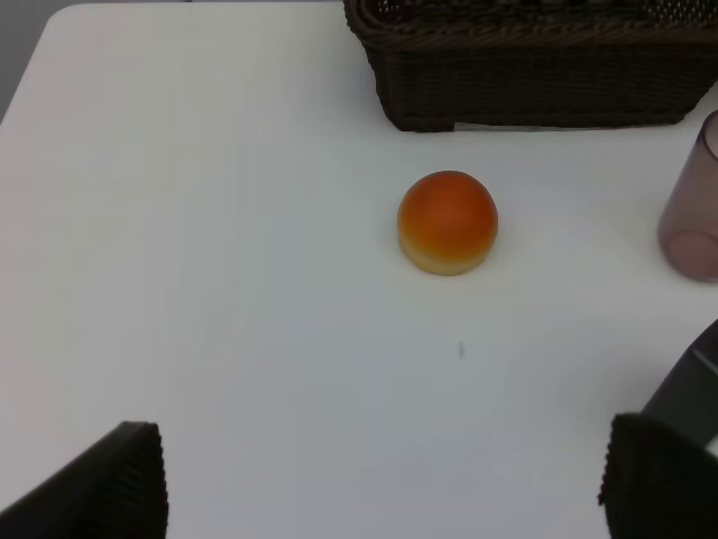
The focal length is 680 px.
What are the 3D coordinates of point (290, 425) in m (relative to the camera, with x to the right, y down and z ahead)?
(-0.043, 0.087, 0.392)

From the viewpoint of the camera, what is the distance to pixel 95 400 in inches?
15.74

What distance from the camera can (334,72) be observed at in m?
0.57

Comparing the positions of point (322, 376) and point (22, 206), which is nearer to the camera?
point (322, 376)

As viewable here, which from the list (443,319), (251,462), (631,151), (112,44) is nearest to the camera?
(251,462)

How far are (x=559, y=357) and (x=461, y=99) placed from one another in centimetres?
19.8

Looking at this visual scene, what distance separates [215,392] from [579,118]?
1.076ft

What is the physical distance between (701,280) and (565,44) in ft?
0.57

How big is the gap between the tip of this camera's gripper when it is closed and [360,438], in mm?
272

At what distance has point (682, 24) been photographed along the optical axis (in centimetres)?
43.0

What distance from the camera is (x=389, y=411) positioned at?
1.305ft

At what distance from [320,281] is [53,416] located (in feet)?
0.58

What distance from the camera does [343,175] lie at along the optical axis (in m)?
0.50

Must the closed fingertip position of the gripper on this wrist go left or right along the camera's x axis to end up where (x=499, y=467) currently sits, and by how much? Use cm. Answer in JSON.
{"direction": "right", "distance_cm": 7.2}

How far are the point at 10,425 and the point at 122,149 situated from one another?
0.22 meters

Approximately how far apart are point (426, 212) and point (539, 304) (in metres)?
0.10

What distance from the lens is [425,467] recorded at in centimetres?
37.9

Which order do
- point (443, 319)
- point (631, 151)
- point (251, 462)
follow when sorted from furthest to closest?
point (631, 151) → point (443, 319) → point (251, 462)

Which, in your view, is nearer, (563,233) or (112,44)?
(563,233)

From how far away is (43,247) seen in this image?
46.1 centimetres

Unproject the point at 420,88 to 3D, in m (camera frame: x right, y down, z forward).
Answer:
(0.039, -0.132, 0.483)

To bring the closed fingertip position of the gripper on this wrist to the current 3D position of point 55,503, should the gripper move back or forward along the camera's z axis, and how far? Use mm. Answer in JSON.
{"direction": "back", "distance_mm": 32}

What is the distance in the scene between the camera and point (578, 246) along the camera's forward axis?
468 mm

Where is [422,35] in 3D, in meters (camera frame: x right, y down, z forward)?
(0.037, -0.154, 0.441)

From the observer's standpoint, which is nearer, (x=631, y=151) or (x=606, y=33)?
(x=606, y=33)

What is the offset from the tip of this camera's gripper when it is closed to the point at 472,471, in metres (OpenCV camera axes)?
(0.057, 0.079, 0.255)

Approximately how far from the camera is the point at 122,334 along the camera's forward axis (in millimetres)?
425
